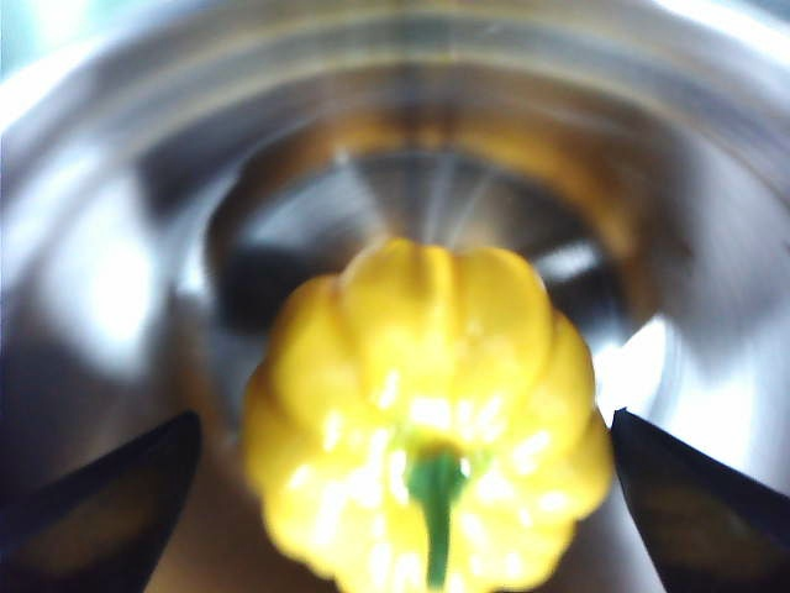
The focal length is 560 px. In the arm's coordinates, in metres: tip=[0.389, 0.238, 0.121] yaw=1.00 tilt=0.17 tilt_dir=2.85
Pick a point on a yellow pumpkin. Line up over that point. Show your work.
Yellow pumpkin: pixel (426, 483)
Going straight down, the gripper lands at: (409, 428)
Offset right in the image: about 0.003 m
Offset up in the image: about 0.002 m
Image right, in the arm's axes = (cos(yaw), sin(yaw)) = (cos(1.00), sin(1.00)) = (0.540, 0.841)
Image up, in the arm's axes = (-sin(yaw), cos(yaw)) = (-0.841, 0.540)
Move = offset right * image right + offset up * image up = 0.003 * (0.540, 0.841) + 0.002 * (-0.841, 0.540) = (0.000, 0.004) m
New position = tip + move = (0.389, 0.238) + (0.000, 0.004) = (0.389, 0.242) m
Length of the move = sqrt(0.000^2 + 0.004^2) = 0.004 m
Lined up to begin with (within 0.02 m)? 0.004 < 0.02, so yes
